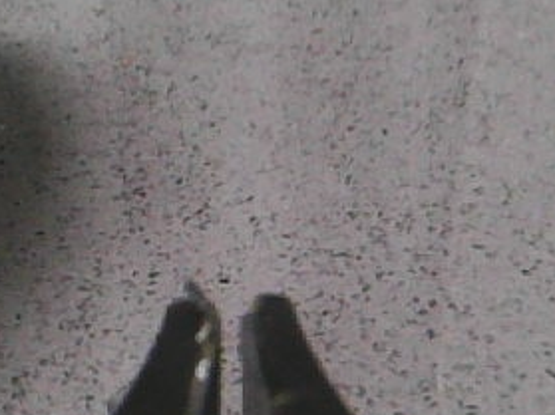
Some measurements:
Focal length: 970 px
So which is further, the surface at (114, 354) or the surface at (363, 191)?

I'd go with the surface at (363, 191).

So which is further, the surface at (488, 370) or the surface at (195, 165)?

I'd go with the surface at (195, 165).

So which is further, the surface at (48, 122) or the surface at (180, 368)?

I'd go with the surface at (48, 122).

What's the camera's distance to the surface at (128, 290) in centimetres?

It's roughly 28.0 cm from the lens.

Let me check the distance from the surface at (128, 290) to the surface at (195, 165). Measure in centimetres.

I'd say 5.8 cm.

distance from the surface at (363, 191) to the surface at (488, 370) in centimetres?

7.4 cm

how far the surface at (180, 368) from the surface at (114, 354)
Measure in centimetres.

About 17.3 cm apart.

